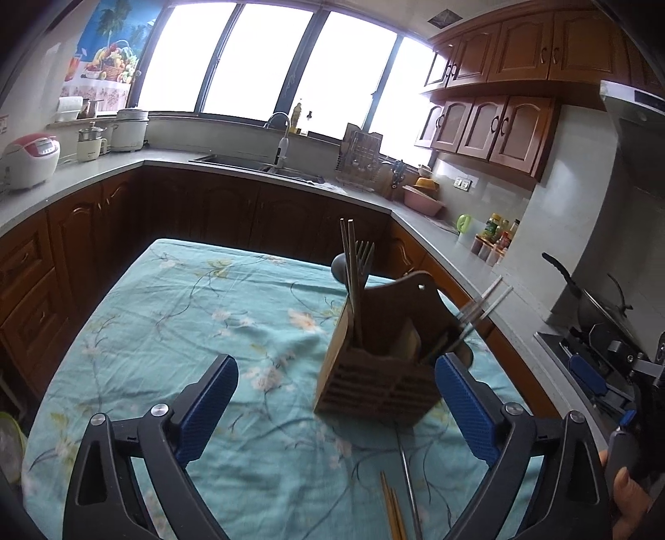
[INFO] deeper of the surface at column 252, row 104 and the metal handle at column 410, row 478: the surface at column 252, row 104
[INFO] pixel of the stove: column 552, row 344
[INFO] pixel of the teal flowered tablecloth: column 187, row 316
